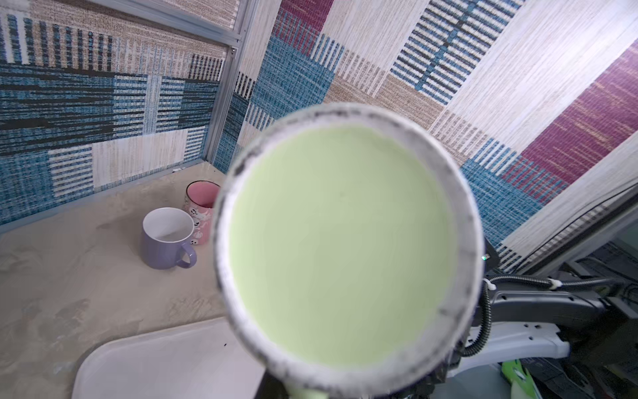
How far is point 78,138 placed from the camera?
443 mm

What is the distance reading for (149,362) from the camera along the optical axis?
33.9 centimetres

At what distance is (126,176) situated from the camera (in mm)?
583

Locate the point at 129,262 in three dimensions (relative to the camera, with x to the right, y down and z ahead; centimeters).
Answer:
(-34.2, 12.7, 43.2)

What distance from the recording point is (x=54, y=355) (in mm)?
303

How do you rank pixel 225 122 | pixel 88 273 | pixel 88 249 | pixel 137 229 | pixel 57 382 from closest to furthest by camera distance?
pixel 57 382 < pixel 88 273 < pixel 88 249 < pixel 137 229 < pixel 225 122

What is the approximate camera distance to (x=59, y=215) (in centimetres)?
43.4

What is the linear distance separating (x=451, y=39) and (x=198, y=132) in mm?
732

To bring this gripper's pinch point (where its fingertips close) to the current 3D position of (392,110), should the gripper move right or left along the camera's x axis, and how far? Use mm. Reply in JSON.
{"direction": "right", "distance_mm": 227}

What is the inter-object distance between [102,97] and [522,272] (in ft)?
3.557

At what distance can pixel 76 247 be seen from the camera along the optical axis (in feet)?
1.343

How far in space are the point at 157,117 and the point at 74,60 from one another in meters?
0.205

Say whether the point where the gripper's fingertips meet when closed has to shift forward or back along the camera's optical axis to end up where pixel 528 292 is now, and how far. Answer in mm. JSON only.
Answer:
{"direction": "forward", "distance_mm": 234}

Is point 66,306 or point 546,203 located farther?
point 546,203

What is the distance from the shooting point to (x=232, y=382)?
0.368m

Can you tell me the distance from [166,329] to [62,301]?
0.157 metres

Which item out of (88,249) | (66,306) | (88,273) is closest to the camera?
(66,306)

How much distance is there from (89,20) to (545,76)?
86.2 cm

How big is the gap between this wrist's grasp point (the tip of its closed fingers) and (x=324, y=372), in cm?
3.5

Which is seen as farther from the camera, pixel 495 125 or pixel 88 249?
pixel 495 125

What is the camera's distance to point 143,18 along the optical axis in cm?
39.6

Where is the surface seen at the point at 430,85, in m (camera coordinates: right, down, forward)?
(0.301, -0.241, 0.537)

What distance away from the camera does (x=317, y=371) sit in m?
0.060

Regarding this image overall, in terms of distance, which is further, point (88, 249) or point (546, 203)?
point (546, 203)

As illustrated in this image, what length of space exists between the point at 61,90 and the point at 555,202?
1050mm

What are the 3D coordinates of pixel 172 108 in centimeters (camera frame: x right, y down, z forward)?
(-36.0, -21.1, 60.4)

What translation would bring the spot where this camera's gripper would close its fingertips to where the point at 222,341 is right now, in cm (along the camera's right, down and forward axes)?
(-15.0, 20.2, 31.1)
